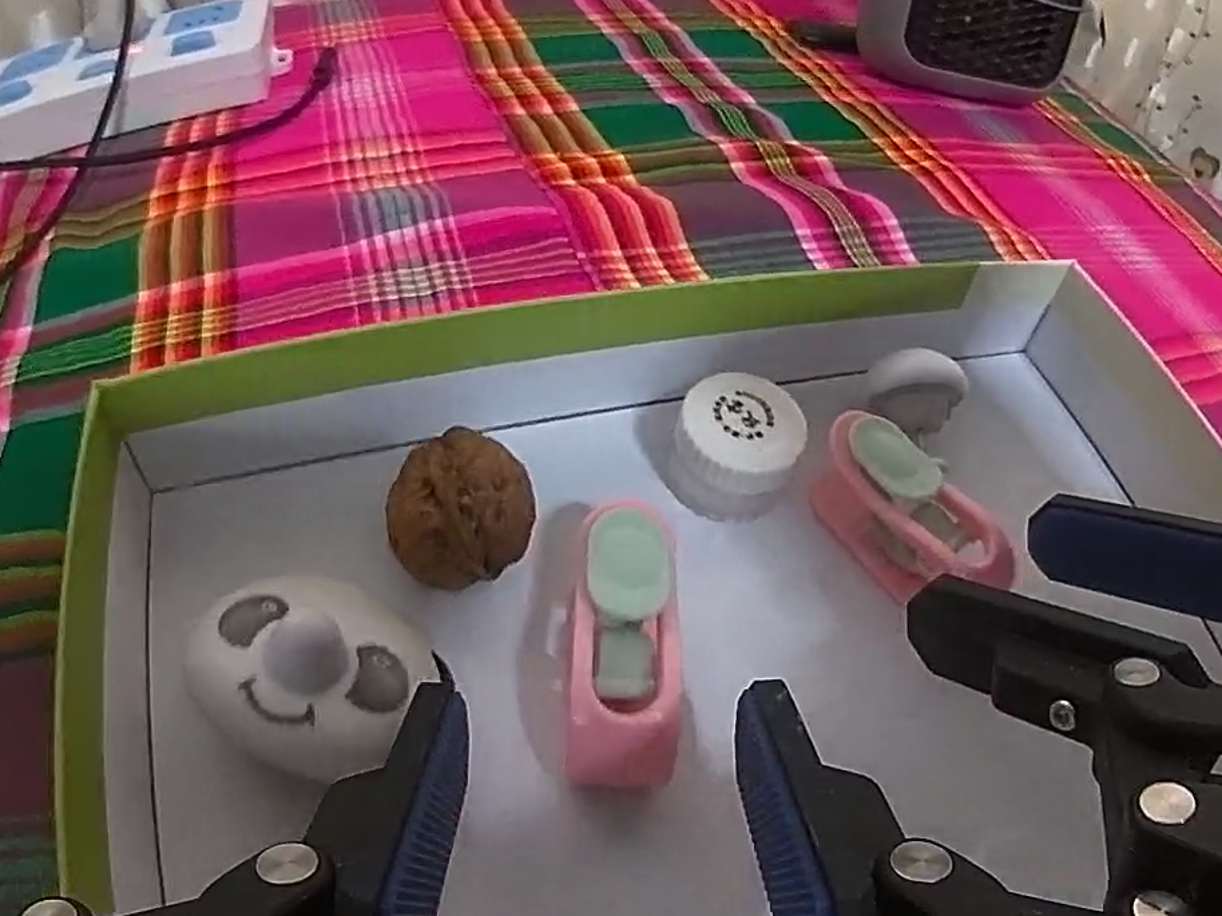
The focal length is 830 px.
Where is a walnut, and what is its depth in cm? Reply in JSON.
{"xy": [463, 494], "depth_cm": 14.4}
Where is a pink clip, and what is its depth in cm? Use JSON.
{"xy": [618, 741], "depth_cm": 12.4}
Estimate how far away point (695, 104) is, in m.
0.294
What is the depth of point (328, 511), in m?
0.165
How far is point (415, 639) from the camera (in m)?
0.138
